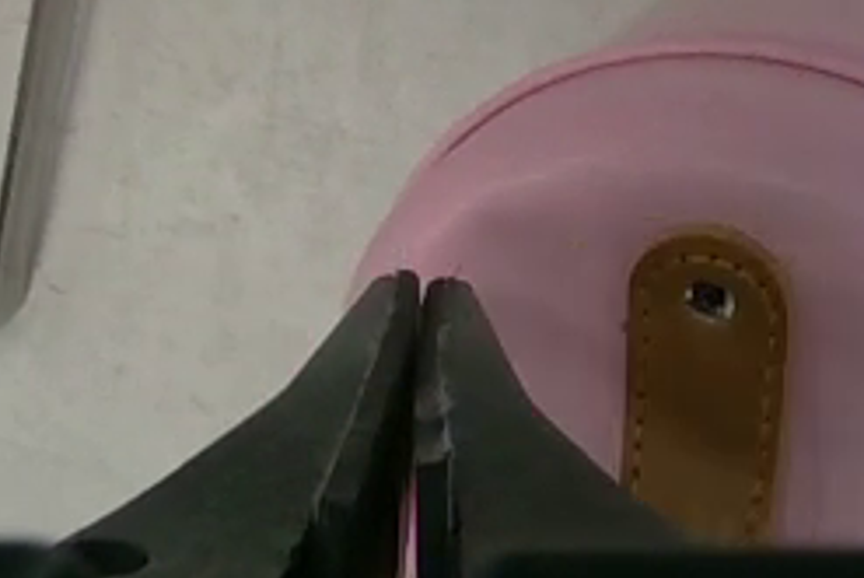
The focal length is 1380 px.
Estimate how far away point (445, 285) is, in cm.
14.2
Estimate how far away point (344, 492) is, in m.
0.09
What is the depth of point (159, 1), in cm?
37.8
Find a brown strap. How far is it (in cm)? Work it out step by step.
Location: (704, 418)
Edge pixels: (626, 382), (780, 387)
Span in the image = √((780 - 626)² + (387 - 382)²) = 154 px
True span ≈ 1.8 cm
Depth = focal length × true span / span in the image = 1380 × 1.8 / 154 = 16.1 cm
